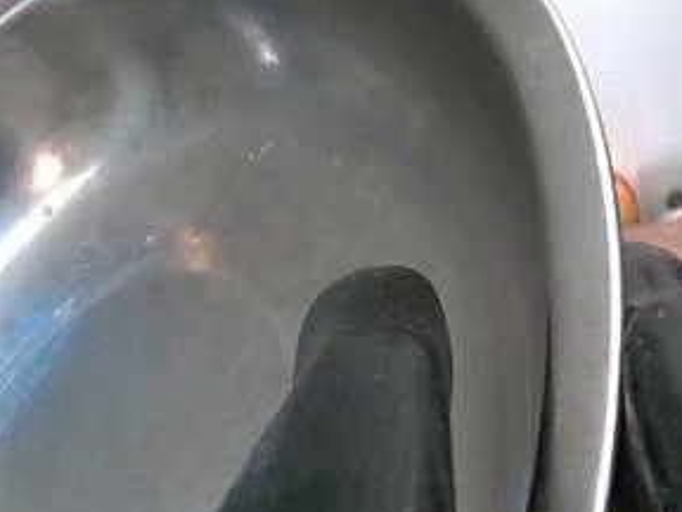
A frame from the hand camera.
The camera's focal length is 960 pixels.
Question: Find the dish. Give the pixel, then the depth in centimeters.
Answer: (119,498), 16 centimeters

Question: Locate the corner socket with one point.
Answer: The camera can't see the corner socket from here.

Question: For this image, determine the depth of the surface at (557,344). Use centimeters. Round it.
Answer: The surface at (557,344) sits 7 centimeters from the camera.

